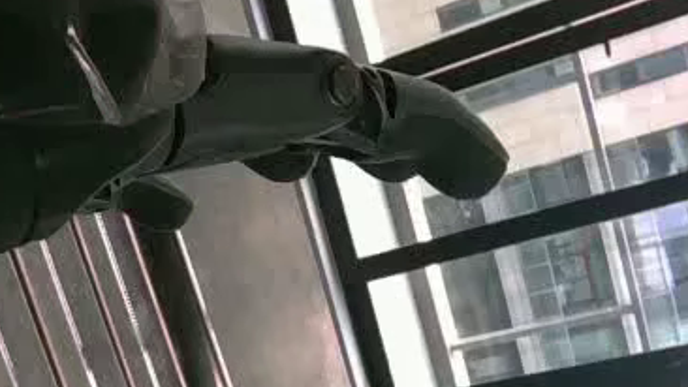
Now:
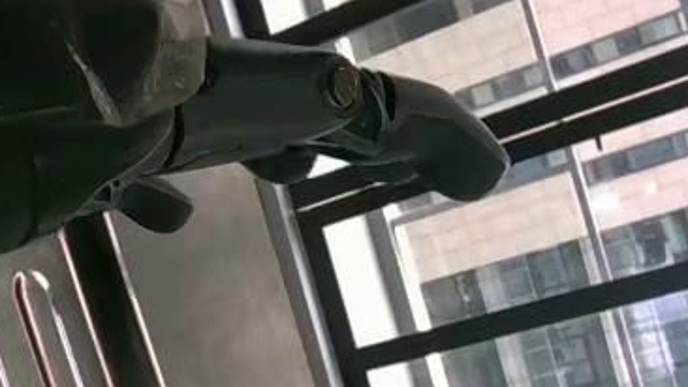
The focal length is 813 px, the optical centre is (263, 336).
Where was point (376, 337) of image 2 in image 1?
[378, 247]
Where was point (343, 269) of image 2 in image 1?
[344, 175]
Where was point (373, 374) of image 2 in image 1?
[373, 285]
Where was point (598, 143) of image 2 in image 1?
[607, 50]
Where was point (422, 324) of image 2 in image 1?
[422, 234]
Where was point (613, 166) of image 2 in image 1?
[622, 77]
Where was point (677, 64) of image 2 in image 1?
out of view
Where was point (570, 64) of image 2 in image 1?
out of view
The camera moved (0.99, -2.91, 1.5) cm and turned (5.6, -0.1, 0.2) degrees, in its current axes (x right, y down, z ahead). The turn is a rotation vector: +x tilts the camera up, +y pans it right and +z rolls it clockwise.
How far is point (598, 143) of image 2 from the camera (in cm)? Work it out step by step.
Match in image 1: (607, 50)
Lens distortion: small
Corrected for the turn = (607, 50) rotated by (-5.6, 0.1, -0.2) degrees = (598, 135)
Shift in y = 135 − 143 = -8 px, too small to triangulate
Estimated depth ≈ 235.9 cm
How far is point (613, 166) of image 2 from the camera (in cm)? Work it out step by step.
Match in image 1: (622, 77)
Lens distortion: small
Corrected for the turn = (622, 77) rotated by (-5.6, 0.1, -0.2) degrees = (614, 161)
Shift in y = 161 − 166 = -5 px, too small to triangulate
Estimated depth ≈ 234.7 cm
